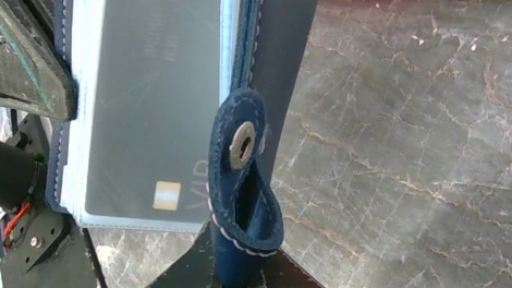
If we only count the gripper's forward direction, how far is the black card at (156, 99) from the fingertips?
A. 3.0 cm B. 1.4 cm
A
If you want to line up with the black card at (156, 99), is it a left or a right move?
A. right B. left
B
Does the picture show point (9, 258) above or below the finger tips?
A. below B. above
A
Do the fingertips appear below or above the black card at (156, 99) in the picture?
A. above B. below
B
